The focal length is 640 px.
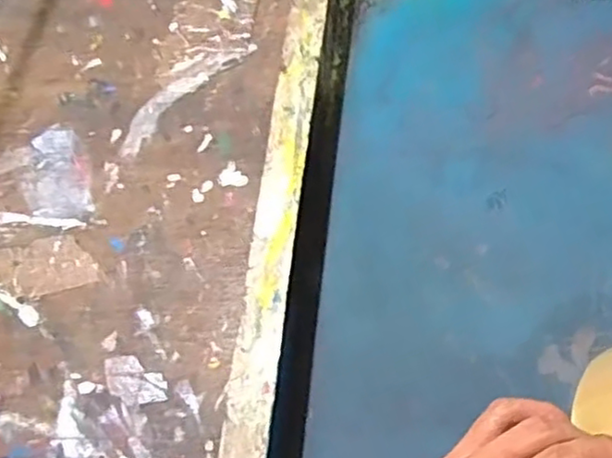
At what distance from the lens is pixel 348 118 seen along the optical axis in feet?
1.728

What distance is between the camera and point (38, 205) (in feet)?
1.790

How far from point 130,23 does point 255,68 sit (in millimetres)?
119

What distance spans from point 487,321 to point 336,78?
0.239 metres

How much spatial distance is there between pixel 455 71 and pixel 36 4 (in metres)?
0.365

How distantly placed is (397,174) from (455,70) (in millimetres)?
107

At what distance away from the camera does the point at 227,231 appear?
1.663ft

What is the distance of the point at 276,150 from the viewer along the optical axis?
48.0 centimetres

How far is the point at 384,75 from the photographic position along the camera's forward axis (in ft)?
1.770

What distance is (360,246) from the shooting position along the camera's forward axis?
1.557ft

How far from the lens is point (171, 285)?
0.494m

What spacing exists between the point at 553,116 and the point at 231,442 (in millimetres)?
339

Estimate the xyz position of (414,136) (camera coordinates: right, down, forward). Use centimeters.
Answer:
(8.8, -7.1, 50.6)

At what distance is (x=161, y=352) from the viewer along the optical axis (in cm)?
47.0

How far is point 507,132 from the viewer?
49.4 centimetres

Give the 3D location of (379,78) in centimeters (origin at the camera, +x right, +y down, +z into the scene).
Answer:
(6.4, -12.0, 53.8)

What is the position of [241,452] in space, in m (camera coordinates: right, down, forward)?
(-0.036, 0.135, 0.388)

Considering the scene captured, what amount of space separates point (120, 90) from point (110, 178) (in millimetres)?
81
